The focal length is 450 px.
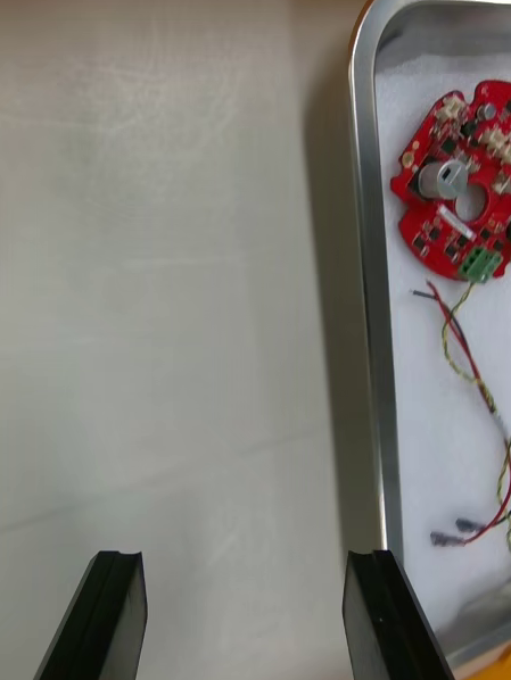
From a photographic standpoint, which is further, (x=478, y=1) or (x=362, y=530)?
(x=362, y=530)

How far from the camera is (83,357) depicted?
0.176 m

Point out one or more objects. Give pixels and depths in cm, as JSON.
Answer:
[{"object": "board", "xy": [462, 193], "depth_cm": 22.0}]

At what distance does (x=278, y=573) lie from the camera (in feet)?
0.775

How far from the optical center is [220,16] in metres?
0.173

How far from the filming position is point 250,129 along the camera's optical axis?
0.609 ft

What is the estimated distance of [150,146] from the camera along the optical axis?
17.2 centimetres

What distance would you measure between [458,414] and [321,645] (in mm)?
157

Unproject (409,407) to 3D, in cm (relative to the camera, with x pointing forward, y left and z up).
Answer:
(24.7, -8.4, -3.7)

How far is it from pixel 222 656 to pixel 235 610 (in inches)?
1.05

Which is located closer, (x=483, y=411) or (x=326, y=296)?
(x=326, y=296)

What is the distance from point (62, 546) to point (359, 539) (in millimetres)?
158

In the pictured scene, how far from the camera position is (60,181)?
162mm

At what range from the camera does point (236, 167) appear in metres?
0.186

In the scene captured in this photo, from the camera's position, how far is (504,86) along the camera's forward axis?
215 millimetres

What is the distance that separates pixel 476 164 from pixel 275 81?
0.104 meters

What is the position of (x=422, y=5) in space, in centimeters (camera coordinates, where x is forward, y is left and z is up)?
(18.7, -6.9, 13.8)

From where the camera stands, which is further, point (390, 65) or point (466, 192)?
point (466, 192)
